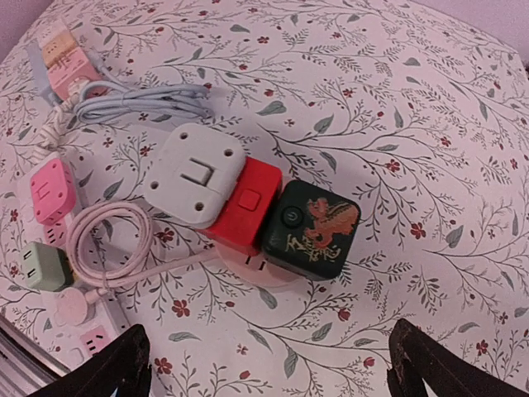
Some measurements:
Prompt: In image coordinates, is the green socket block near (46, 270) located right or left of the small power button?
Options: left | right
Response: left

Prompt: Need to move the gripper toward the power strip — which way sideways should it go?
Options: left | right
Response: left

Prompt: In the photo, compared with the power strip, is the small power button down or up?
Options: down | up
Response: up

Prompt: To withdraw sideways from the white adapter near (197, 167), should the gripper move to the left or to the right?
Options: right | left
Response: right

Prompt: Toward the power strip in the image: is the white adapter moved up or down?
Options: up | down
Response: down

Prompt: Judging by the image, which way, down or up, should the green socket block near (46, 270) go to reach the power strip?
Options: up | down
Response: down

